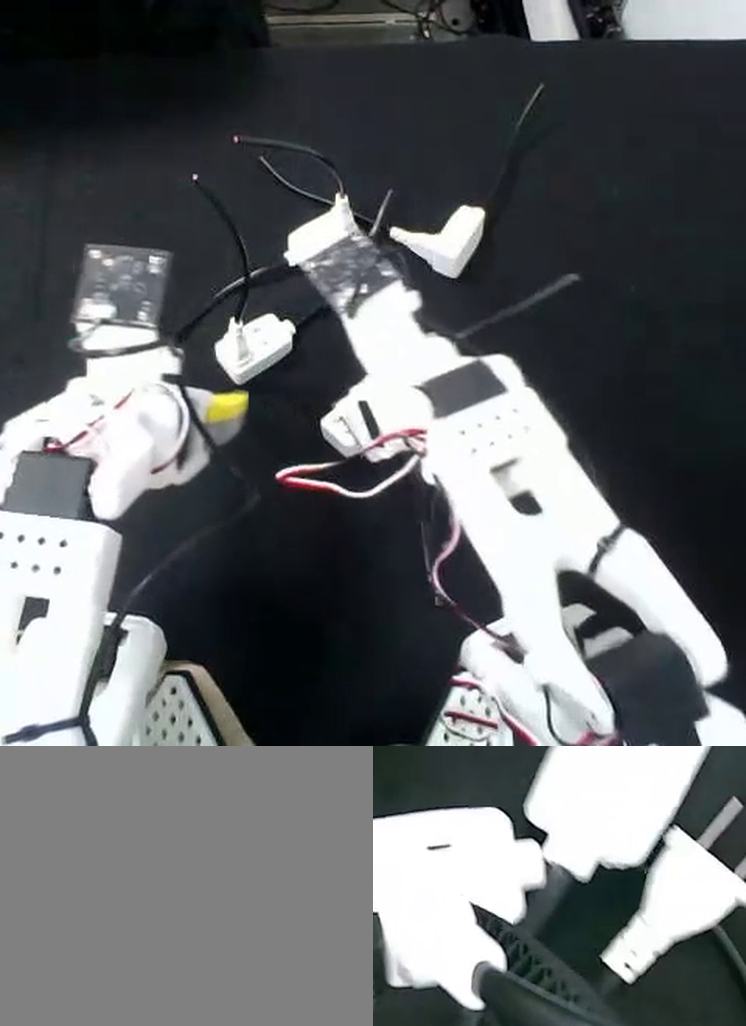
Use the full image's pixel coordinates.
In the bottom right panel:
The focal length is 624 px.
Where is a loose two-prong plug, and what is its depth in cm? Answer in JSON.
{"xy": [694, 884], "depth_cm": 14.8}
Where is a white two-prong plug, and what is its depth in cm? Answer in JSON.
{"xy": [430, 932], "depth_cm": 12.2}
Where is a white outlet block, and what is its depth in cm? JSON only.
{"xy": [401, 855], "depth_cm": 13.4}
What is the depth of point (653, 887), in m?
0.151
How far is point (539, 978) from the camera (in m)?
0.110
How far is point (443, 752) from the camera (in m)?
0.156
